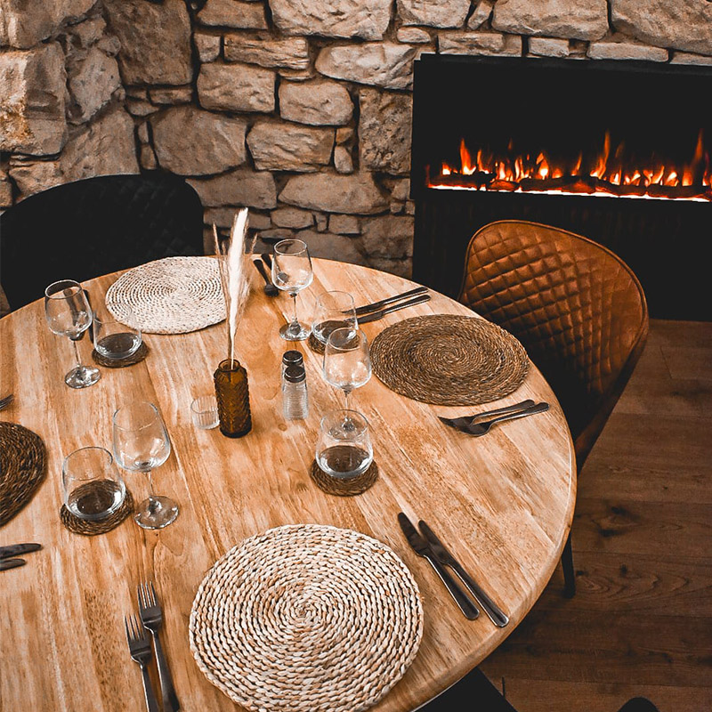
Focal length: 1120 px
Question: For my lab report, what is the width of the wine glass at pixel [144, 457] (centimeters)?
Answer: approx. 8.7 cm

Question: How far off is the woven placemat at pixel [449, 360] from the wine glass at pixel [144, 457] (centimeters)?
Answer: approx. 67.0 cm

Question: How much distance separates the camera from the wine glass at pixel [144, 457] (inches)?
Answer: approx. 71.1 in

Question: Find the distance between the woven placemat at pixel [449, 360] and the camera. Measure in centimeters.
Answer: approx. 219.6 cm

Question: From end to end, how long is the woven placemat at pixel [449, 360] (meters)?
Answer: approx. 0.308 m

